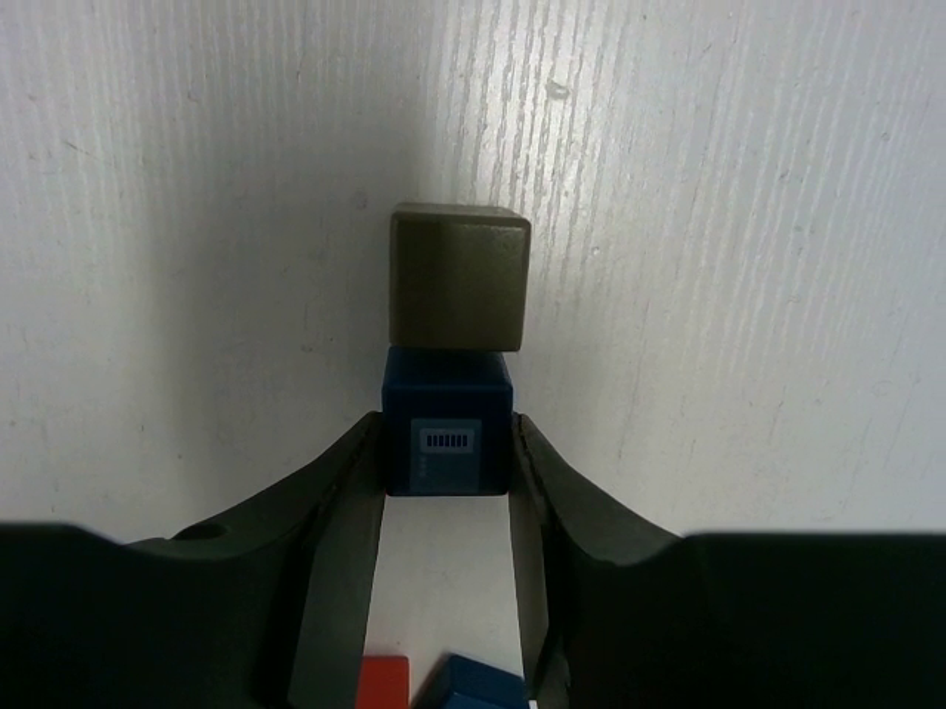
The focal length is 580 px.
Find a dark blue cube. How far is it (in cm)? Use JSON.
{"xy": [448, 398], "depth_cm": 13.1}
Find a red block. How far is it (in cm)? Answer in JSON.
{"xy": [386, 675], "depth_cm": 18.3}
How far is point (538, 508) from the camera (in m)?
0.087
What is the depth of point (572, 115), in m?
0.140
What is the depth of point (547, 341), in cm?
15.9
